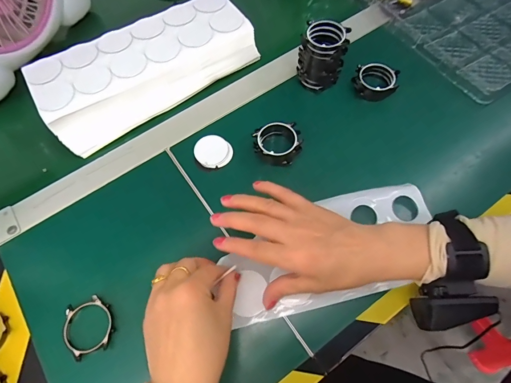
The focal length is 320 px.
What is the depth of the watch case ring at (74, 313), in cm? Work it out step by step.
Endpoints: (63, 338), (112, 316)
True size ≈ 5.2 cm
Size in the image = √((112 − 63)² + (338 − 316)²) = 54 px
Distance = focal length × true size / size in the image = 320 × 5.2 / 54 = 30.8 cm
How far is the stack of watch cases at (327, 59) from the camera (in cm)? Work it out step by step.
Endpoints: (332, 20), (311, 90)
True size ≈ 9.2 cm
Size in the image = √((332 − 311)² + (90 − 20)²) = 73 px
Distance = focal length × true size / size in the image = 320 × 9.2 / 73 = 40.3 cm
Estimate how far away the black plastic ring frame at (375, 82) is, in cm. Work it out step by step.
Endpoints: (351, 80), (397, 80)
True size ≈ 6.0 cm
Size in the image = 397 − 351 = 46 px
Distance = focal length × true size / size in the image = 320 × 6.0 / 46 = 41.7 cm
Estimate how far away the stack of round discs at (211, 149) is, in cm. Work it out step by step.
Endpoints: (193, 151), (233, 151)
True size ≈ 4.9 cm
Size in the image = 233 − 193 = 40 px
Distance = focal length × true size / size in the image = 320 × 4.9 / 40 = 39.2 cm
